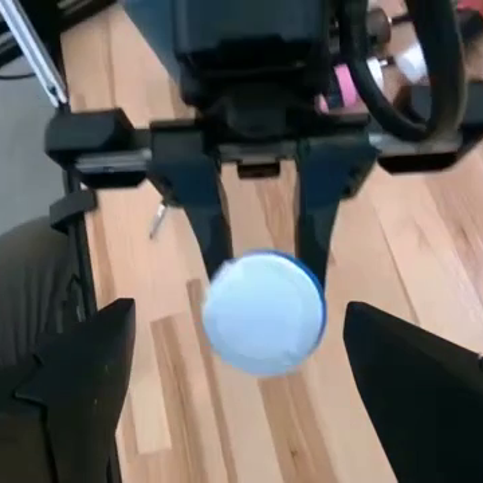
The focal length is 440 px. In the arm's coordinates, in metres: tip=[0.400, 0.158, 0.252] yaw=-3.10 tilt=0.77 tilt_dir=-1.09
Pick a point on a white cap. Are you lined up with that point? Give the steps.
White cap: pixel (263, 307)
Where the gripper would land, going straight down: (241, 316)
Error right in the image ≈ 0.008 m
Error up in the image ≈ 0.001 m
Image right, in the arm's axes = (cos(yaw), sin(yaw)) = (cos(-3.10), sin(-3.10)) = (-0.999, -0.042)
Image up, in the arm's axes = (-sin(yaw), cos(yaw)) = (0.042, -0.999)
Move = error right × image right + error up × image up = 0.008 × (-0.999, -0.042) + 0.001 × (0.042, -0.999) = (-0.008, -0.001) m
Target = tip + move = (0.400, 0.158) + (-0.008, -0.001) = (0.392, 0.157) m
Length of the move = √((-0.008)² + (-0.001)²) = 0.008 m
Lined up (within 0.02 m)? 0.008 < 0.02, so yes
